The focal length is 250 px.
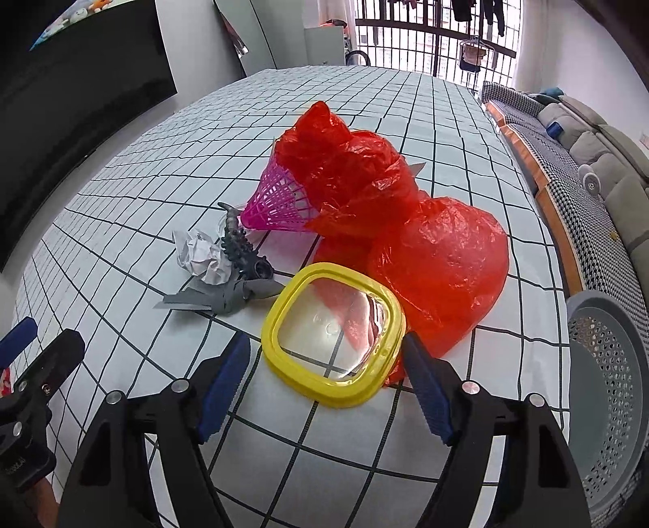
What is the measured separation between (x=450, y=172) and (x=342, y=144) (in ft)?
0.574

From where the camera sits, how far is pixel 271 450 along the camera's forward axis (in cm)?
10.2

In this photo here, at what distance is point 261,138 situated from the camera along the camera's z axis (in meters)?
0.292

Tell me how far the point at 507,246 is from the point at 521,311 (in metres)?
0.065

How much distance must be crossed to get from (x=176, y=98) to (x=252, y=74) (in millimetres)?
682

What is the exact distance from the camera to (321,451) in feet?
0.333

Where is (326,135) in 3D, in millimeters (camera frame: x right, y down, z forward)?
(1, -67, 104)

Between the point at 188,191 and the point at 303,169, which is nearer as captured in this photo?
the point at 303,169

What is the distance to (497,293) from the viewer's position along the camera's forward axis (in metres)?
0.099

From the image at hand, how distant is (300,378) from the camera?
0.108 meters

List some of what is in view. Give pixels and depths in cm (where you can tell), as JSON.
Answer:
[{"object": "grey perforated basket", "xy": [609, 374]}, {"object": "checked tablecloth", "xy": [122, 211], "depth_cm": 23.9}, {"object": "crumpled white paper ball", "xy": [201, 258], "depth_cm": 14.1}, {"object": "yellow-rimmed clear lid", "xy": [333, 333]}, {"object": "red plastic bag", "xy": [426, 244], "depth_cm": 10.6}, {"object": "pink plastic shuttlecock", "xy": [280, 199], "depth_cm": 13.3}]

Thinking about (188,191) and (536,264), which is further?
(188,191)

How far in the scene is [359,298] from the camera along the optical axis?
12.2 cm

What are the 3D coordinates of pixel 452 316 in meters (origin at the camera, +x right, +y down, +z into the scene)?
(0.057, 0.017, 0.101)

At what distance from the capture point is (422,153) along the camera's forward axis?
24.6 centimetres

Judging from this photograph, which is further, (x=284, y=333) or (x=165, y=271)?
(x=165, y=271)

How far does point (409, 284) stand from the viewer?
11.2 cm

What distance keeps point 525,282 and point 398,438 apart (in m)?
0.143
